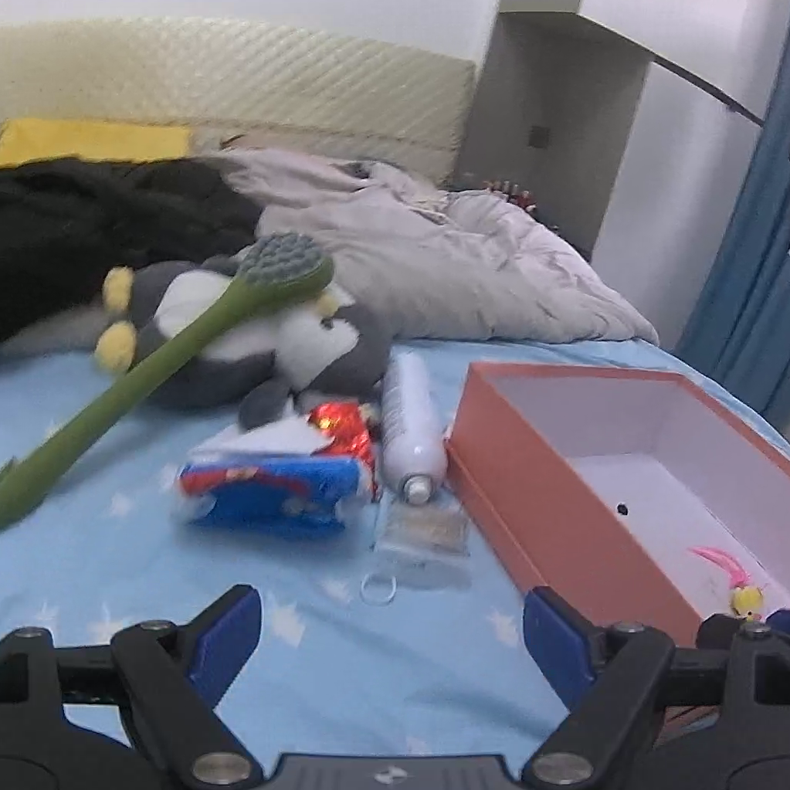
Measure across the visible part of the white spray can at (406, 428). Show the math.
Real span ≈ 5.8 cm
Endpoints: (382, 428), (442, 428)
Span in pixels = 442 − 382 = 60 px
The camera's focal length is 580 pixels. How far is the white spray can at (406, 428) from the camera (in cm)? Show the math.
Distance = focal length × real span ÷ span in pixels = 580 × 5.8 ÷ 60 = 56.1 cm
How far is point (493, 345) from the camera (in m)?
0.853
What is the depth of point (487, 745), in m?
0.340
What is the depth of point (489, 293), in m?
0.846
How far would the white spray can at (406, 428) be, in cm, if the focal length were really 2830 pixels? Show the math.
Distance = focal length × real span ÷ span in pixels = 2830 × 5.8 ÷ 60 = 273.6 cm
